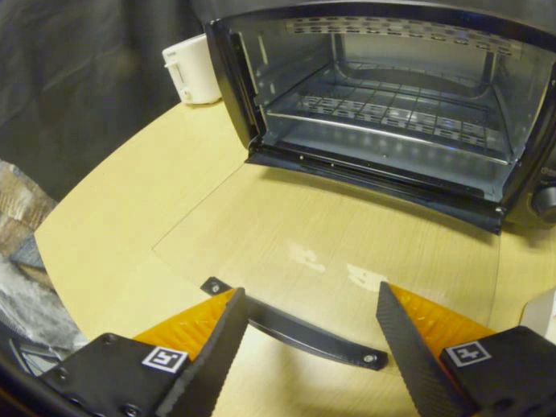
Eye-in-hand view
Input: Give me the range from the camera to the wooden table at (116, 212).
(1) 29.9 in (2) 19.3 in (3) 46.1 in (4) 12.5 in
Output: 4
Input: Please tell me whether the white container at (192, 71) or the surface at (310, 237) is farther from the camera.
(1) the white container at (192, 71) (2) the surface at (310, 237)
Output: 1
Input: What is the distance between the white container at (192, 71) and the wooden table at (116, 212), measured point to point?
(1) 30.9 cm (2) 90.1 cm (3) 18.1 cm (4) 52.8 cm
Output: 1
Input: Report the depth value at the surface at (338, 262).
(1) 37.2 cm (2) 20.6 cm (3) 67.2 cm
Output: 2
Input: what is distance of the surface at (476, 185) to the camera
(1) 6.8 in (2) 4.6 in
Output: 1
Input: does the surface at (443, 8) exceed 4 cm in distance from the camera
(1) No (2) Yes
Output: 2
